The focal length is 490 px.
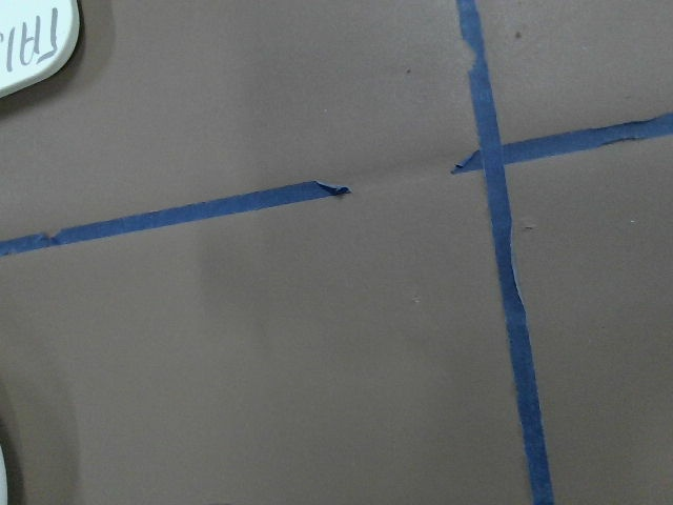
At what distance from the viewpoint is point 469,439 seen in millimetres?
235

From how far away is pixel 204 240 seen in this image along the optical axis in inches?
10.89

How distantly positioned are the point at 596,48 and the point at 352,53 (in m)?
0.119

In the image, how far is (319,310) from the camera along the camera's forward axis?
258 millimetres

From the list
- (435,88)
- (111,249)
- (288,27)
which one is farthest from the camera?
(111,249)

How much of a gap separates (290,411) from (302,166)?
13.2 cm

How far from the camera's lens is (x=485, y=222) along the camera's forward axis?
0.239 metres

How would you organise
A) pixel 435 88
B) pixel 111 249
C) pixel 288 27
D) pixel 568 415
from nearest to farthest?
pixel 568 415, pixel 435 88, pixel 288 27, pixel 111 249

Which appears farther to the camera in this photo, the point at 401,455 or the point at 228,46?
the point at 228,46

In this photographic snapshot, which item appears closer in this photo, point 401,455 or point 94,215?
point 401,455

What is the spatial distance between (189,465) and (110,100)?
0.726 ft

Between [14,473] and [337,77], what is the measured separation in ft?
1.018

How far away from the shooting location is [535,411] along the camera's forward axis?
0.750 feet

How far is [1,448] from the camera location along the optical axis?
304 millimetres

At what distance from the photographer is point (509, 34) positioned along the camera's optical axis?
0.240 m

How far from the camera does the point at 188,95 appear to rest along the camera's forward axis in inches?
11.16

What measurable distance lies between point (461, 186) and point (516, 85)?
0.056 m

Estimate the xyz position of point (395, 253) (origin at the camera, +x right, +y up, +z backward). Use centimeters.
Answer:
(3.0, -0.1, -24.9)

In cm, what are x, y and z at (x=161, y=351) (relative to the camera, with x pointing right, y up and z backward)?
(-10.1, -5.8, -28.0)

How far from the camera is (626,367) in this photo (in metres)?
0.220

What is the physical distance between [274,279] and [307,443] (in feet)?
0.290

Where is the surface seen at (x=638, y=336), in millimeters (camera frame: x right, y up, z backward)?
(137, -39, -220)

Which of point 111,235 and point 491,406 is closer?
point 491,406
